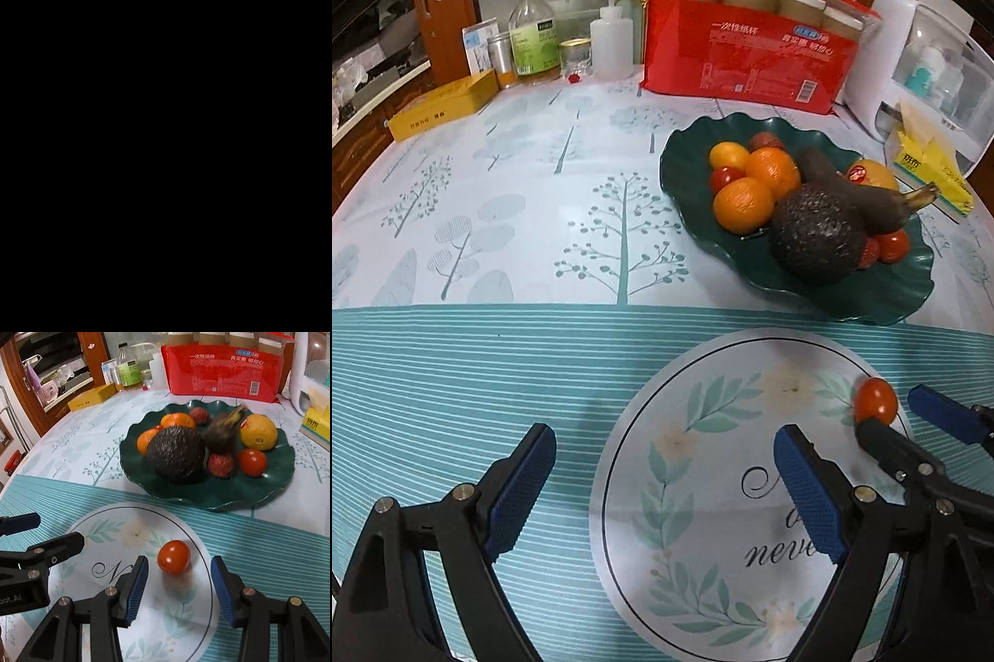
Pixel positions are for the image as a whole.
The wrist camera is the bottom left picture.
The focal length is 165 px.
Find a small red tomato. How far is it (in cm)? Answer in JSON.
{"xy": [174, 557], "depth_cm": 12.6}
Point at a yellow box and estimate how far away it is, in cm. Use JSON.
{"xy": [93, 398], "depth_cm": 39.8}
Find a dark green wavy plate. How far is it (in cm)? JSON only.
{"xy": [273, 482], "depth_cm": 15.6}
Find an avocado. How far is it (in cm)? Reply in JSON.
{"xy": [176, 454], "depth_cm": 14.6}
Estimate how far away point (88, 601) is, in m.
0.071
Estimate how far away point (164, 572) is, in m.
0.144
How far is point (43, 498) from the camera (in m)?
0.217
